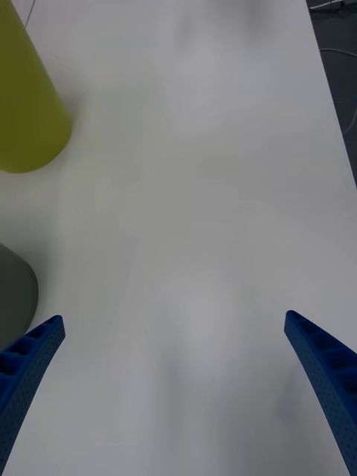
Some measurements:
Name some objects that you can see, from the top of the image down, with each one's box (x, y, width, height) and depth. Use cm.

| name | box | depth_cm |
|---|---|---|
| yellow-green cup | [0, 0, 71, 173] | 42.5 |
| gray cup | [0, 245, 39, 106] | 35.1 |

